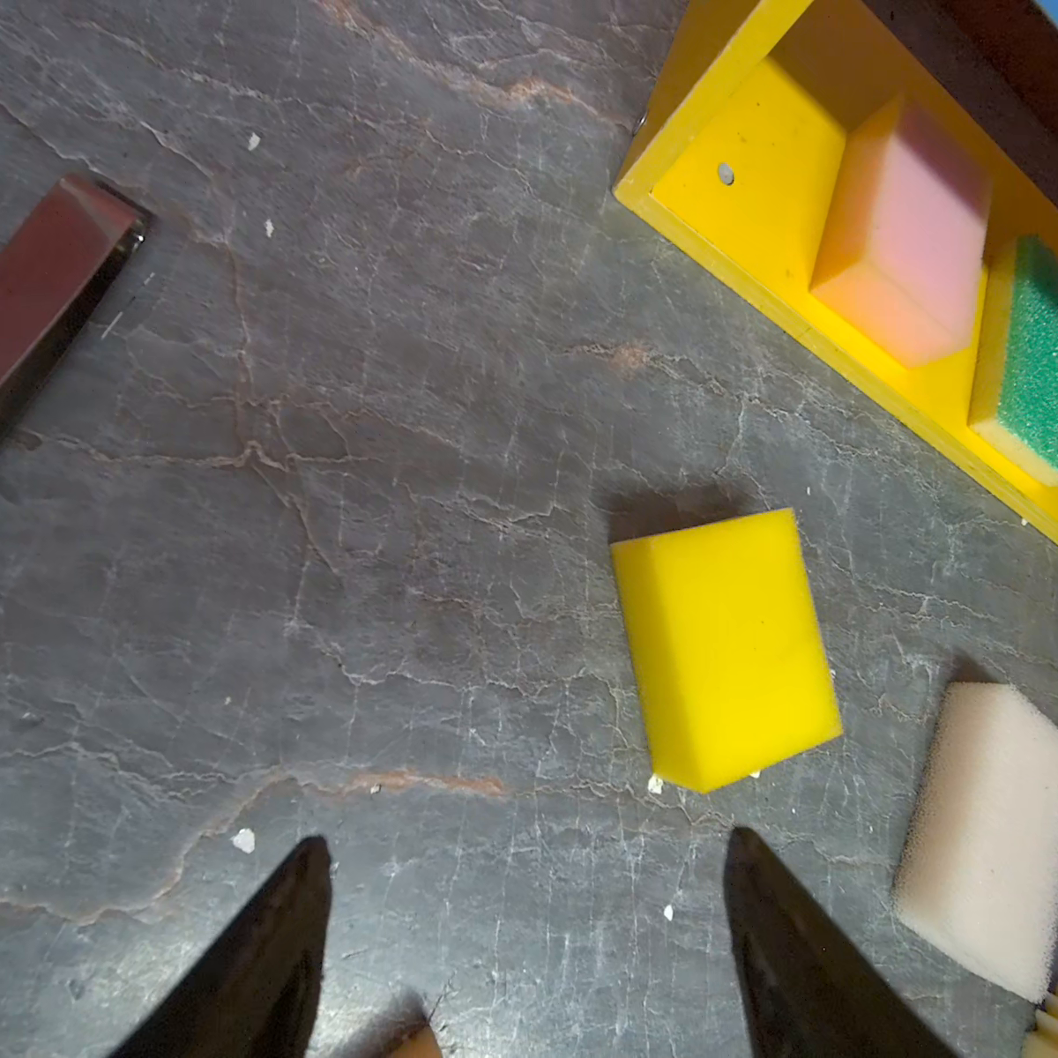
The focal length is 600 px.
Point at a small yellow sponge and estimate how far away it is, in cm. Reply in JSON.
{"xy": [726, 644], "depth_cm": 21.5}
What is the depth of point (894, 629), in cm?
29.3
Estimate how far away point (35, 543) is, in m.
0.165
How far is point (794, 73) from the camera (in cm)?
30.1
